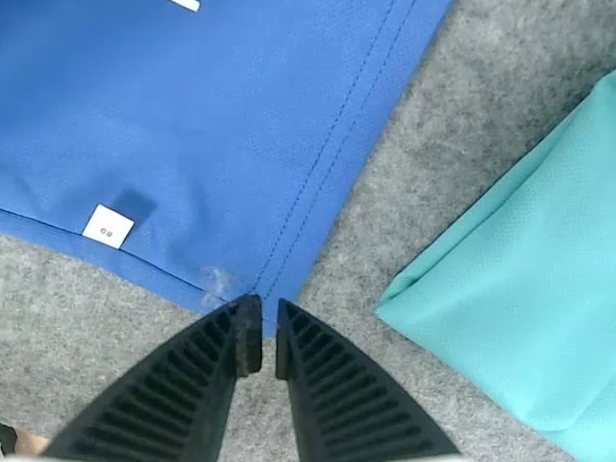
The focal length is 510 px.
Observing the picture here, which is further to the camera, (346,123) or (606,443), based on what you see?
(606,443)

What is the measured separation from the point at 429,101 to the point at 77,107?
13.1 cm

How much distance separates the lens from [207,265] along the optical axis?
213 millimetres

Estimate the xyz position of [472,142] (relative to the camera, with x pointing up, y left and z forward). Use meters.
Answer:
(0.034, -0.064, 0.200)

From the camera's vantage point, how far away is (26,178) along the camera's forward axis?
0.642 ft

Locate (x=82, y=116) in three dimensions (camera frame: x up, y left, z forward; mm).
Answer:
(43, 84, 189)

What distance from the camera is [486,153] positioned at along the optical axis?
0.201m

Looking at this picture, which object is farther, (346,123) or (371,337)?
(371,337)

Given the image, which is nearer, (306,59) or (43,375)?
(306,59)

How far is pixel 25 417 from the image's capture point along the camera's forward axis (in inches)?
9.32

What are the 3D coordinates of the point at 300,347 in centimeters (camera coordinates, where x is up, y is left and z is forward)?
(-2.7, 0.2, 11.7)

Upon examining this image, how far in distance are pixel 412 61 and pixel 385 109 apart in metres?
0.019

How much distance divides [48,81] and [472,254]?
0.558 ft

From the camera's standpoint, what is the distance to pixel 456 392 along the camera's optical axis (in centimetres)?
24.5

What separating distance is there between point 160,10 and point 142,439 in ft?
0.483

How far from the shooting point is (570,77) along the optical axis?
7.60 inches

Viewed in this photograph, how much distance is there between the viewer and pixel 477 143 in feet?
0.656

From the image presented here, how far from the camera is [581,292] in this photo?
204 millimetres

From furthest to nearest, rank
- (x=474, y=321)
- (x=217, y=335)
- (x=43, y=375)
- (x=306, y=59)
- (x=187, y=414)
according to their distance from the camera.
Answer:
(x=43, y=375) → (x=474, y=321) → (x=306, y=59) → (x=217, y=335) → (x=187, y=414)

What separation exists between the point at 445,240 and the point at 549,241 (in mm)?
37

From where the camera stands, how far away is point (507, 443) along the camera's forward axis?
259 millimetres

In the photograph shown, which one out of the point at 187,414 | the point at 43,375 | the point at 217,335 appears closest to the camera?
the point at 187,414

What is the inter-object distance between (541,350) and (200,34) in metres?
0.181
